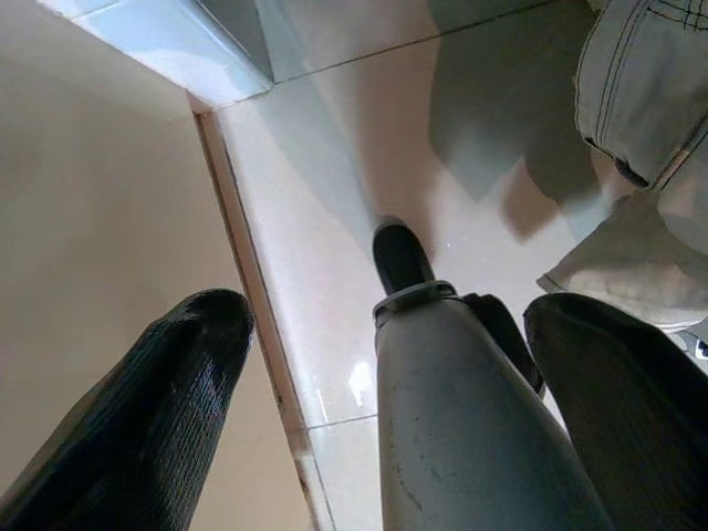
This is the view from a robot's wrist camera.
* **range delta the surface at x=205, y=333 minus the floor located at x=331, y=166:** -21.0 inches
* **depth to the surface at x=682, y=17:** 9.7 inches
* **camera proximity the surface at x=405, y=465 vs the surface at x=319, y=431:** the surface at x=405, y=465
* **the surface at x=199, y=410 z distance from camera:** 2.9 inches
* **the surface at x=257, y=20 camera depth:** 22.5 inches
